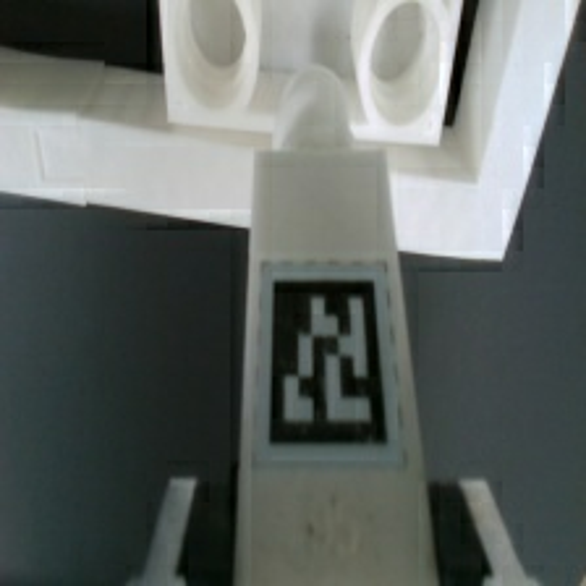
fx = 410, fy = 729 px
Is the spot at (192, 100) further back in the scene than the spot at (540, 236)? Write 1 for yes and 0 for no. -> 0
What's the z-distance of the seat seen at (294, 40) from the camera? Tell me briefly. -> Maybe 17 cm.
Please compare the spot at (142, 215) and the spot at (448, 344) and say which is nearer to the camera. Tell me briefly. -> Looks like the spot at (142, 215).
Let me know whether the spot at (498, 189) is farther from the camera than 7 cm. Write 1 for yes and 0 for no. -> 1
Work out how far the seat seen at (294, 40) is from the spot at (192, 100). Tell me briefly. -> Looks like 5 cm.
